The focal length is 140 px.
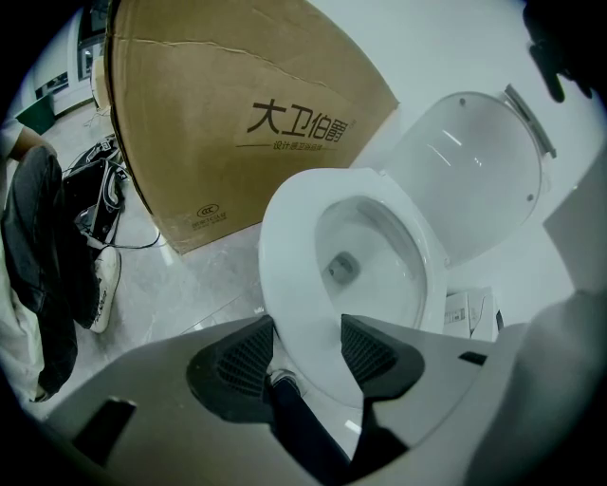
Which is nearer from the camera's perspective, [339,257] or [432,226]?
[432,226]

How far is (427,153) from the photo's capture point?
24.8cm

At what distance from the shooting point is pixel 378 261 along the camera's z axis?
15.45 inches

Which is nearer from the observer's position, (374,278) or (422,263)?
(422,263)

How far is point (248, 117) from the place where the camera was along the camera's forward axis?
0.694ft

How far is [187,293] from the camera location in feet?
1.223

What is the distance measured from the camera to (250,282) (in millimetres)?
484

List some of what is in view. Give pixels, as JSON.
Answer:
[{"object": "lid", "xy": [474, 172]}, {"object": "seat", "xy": [295, 248]}]

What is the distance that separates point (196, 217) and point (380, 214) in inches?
19.36

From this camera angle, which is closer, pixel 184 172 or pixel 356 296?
pixel 184 172

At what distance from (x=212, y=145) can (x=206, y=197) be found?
138mm

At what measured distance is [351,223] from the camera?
0.390 metres

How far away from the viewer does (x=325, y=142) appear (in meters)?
0.414

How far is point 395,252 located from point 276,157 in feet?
1.387

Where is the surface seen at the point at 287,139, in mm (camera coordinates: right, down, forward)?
(-44, -268, 318)

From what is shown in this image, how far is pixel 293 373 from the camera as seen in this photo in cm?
34.8

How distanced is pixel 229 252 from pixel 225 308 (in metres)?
0.200

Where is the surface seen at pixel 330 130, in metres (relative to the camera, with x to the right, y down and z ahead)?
(0.079, -0.353, 0.374)
